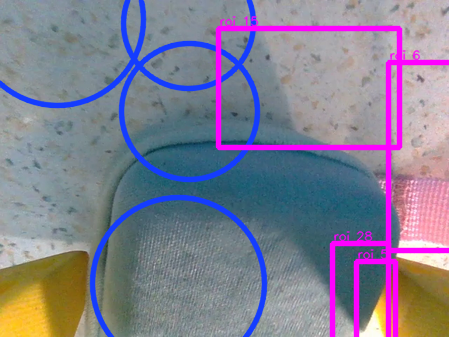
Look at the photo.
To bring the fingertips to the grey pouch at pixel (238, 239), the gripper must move 0.1 in right, 1.0 in up and 0.5 in back.
